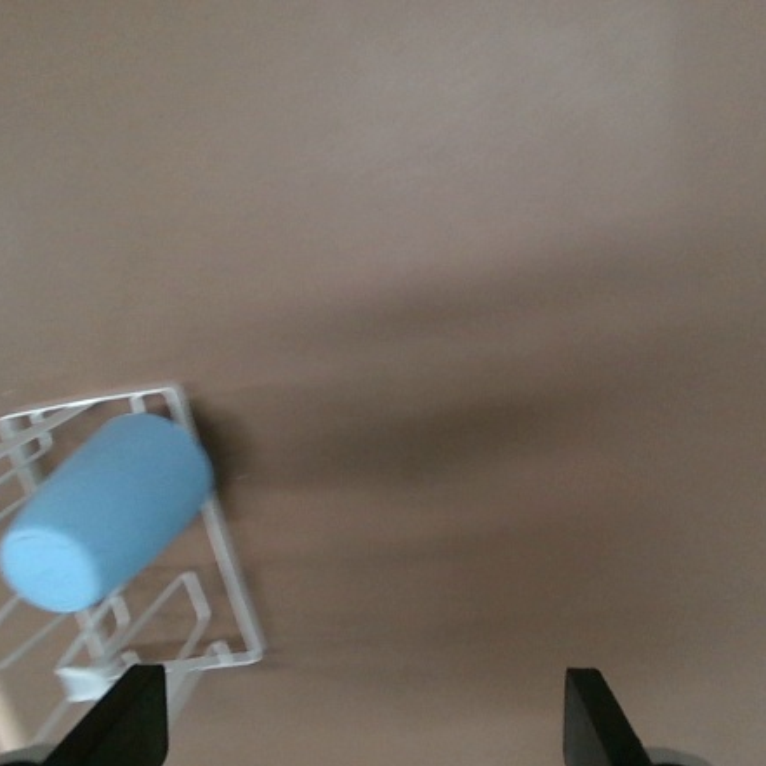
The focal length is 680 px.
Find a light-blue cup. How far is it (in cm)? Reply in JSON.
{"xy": [131, 490], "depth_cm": 36.9}
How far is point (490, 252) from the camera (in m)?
0.408
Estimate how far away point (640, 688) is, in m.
0.508
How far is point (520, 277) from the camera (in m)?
0.412
